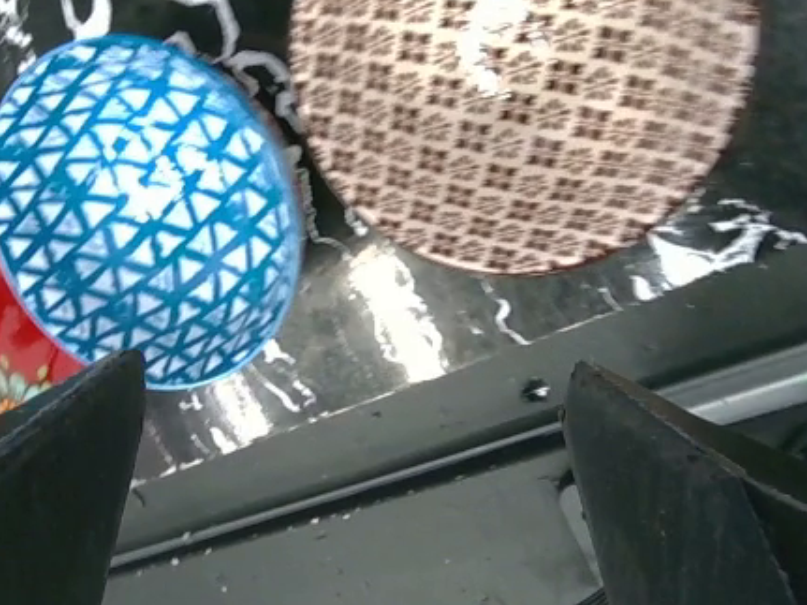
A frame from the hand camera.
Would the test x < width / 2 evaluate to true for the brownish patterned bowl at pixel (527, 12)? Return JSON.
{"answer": "no"}
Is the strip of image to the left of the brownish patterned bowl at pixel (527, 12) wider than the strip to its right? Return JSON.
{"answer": "yes"}
